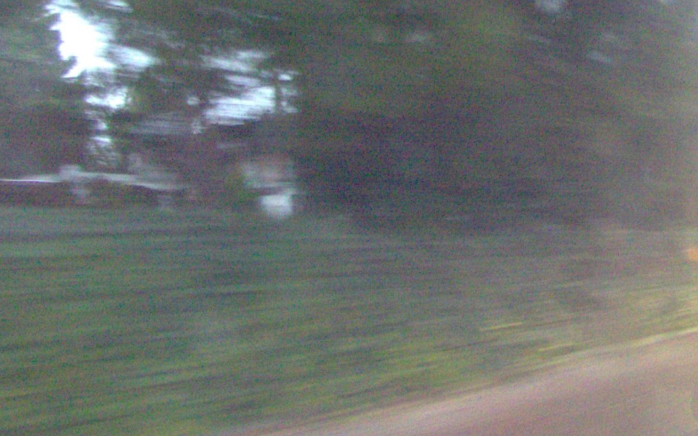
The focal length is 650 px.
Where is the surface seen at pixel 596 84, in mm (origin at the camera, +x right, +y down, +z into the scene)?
(2056, -1076, 5219)

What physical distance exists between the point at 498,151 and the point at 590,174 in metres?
1.10

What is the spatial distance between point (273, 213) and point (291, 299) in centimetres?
58

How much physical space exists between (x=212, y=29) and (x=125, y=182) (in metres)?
7.12

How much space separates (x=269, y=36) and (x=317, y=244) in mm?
1439

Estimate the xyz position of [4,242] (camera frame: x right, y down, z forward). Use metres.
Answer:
(-1.61, 0.11, 3.33)

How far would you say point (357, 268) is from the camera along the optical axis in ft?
15.1

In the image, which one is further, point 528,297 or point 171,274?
point 528,297

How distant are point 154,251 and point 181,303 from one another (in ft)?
1.10

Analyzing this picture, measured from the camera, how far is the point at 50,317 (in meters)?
3.36

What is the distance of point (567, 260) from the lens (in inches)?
228

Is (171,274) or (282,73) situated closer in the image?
(282,73)

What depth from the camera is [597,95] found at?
211 inches

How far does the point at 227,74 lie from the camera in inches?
142

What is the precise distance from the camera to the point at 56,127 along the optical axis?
30.9 feet

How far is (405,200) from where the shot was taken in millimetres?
4712

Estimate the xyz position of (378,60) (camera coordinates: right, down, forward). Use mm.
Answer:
(170, -846, 3640)

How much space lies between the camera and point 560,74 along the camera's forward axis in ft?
17.2

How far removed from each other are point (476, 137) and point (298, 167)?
148 centimetres

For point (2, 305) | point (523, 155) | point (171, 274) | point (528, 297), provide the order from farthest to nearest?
point (528, 297) → point (523, 155) → point (171, 274) → point (2, 305)

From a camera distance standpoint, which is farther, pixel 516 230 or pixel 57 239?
pixel 516 230

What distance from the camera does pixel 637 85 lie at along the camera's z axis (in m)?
5.51

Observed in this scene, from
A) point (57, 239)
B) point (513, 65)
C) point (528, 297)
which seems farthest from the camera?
point (528, 297)
